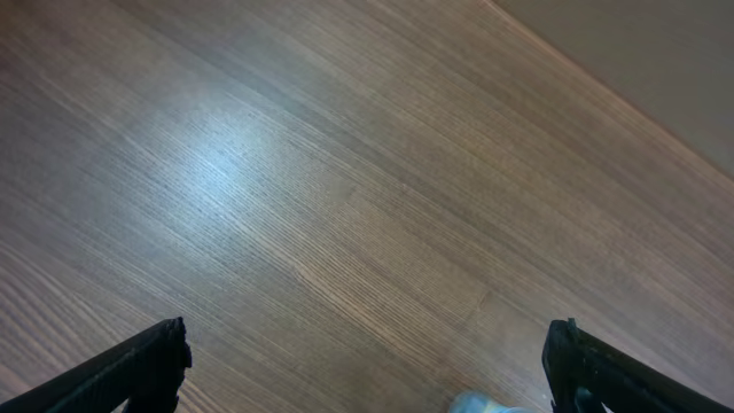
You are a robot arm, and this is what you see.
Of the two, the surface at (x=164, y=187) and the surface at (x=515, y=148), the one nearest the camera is the surface at (x=164, y=187).
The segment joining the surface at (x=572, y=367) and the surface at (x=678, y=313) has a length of 42.6 cm.
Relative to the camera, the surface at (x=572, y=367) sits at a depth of 8.2 cm.
